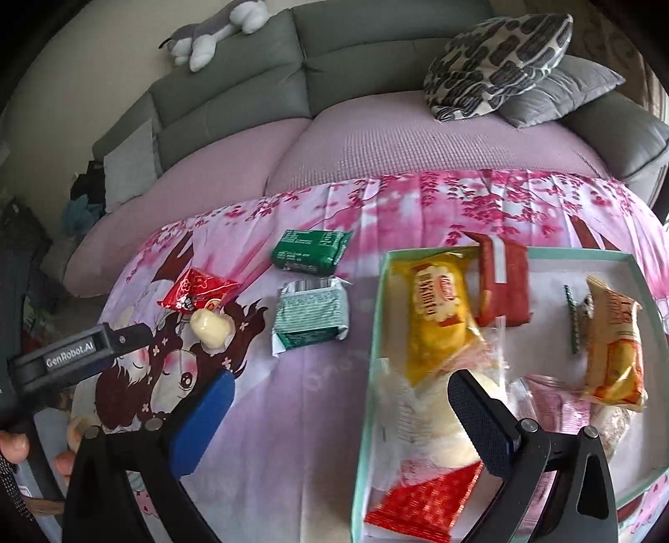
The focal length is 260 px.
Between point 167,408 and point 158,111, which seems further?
point 158,111

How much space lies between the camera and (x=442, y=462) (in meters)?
0.106

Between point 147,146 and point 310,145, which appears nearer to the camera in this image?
point 310,145

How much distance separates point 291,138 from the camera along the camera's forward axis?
0.655m

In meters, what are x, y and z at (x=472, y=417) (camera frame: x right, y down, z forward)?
(0.050, 0.046, 0.079)

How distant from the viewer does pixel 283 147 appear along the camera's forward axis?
612 mm

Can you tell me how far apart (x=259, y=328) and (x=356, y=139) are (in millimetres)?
393

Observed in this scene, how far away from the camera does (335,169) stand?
1.298ft

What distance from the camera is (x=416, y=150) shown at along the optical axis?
0.359 meters

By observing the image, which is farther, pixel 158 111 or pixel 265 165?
pixel 158 111

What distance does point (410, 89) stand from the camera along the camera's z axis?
61.0 cm

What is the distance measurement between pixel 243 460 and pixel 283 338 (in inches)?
4.49

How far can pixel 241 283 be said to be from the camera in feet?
0.944

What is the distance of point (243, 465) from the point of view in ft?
0.556

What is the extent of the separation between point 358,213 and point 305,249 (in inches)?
3.56

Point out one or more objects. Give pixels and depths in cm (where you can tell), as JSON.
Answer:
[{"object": "patterned cushion", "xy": [497, 62]}, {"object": "teal-rimmed box", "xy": [376, 334], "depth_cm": 17.8}, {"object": "red packet", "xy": [504, 287], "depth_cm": 16.3}, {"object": "orange packet", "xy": [615, 342]}, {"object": "plush toy", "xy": [218, 33]}, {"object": "yellow packet", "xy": [439, 317], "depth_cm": 15.2}]

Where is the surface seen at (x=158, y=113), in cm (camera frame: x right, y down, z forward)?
(-90.8, -91.2, 80.4)

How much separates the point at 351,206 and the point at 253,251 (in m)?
0.138
